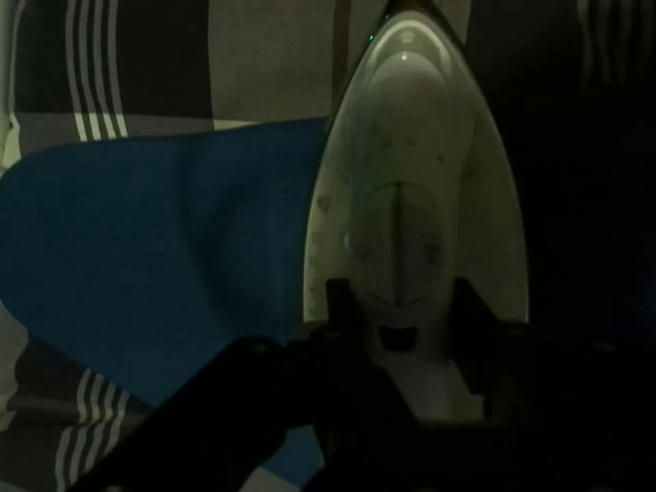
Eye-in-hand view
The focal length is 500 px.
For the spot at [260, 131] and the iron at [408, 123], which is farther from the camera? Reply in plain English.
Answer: My answer is the spot at [260, 131].
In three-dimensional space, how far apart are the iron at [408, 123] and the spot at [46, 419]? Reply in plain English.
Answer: Roughly 33.3 cm in a straight line.
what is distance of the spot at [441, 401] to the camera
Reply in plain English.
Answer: Approximately 15.7 cm.
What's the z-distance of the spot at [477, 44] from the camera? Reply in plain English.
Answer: It's roughly 27.5 cm from the lens.
